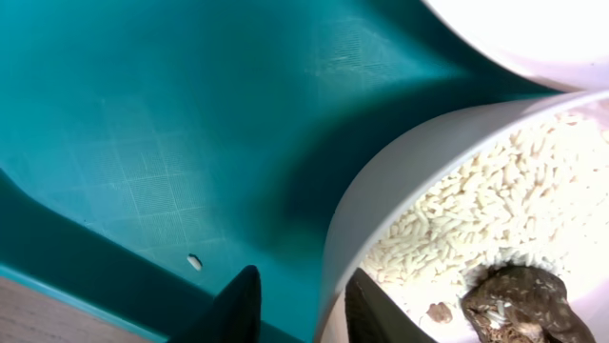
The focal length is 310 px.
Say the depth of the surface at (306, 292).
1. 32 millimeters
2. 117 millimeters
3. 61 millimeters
2

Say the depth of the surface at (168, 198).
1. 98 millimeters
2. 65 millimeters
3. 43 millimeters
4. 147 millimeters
1

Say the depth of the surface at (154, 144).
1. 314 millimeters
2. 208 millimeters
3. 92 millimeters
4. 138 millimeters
3

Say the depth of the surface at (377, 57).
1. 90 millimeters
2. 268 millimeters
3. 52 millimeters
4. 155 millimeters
1

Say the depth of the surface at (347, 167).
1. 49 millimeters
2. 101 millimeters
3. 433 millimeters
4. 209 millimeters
2

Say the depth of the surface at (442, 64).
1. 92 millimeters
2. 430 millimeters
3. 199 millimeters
1

